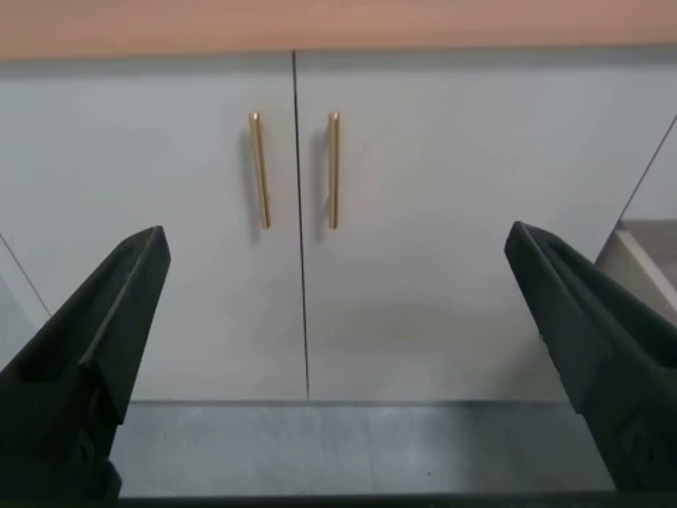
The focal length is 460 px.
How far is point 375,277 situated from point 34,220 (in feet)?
1.537

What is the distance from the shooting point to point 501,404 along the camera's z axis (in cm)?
105.7

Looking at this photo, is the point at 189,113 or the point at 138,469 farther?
the point at 138,469

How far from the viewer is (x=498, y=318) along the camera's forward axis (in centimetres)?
76.0

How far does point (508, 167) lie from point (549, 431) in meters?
0.714

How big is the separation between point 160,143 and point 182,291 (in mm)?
251

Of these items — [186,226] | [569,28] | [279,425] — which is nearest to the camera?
[569,28]

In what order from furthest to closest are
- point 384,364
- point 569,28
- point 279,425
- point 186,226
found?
point 279,425 > point 384,364 > point 186,226 > point 569,28

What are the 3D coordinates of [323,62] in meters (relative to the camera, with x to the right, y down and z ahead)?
(-0.015, -0.188, 0.455)

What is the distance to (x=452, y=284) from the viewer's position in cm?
69.8

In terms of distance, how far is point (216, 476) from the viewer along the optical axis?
2.989ft

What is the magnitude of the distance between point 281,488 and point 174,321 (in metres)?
0.426

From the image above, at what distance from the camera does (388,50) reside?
44.2cm

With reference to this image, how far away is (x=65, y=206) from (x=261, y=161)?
0.896 feet

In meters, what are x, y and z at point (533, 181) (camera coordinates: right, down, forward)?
(0.235, -0.088, 0.574)

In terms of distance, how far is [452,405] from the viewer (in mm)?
1051

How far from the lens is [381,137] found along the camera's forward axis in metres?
0.519

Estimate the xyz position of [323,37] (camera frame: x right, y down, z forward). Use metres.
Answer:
(-0.015, -0.204, 0.434)

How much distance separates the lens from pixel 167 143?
50.7 cm

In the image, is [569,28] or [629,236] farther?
[629,236]

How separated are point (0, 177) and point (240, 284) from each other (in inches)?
13.06

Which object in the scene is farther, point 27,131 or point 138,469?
point 138,469

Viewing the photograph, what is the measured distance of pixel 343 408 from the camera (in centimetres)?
103.6
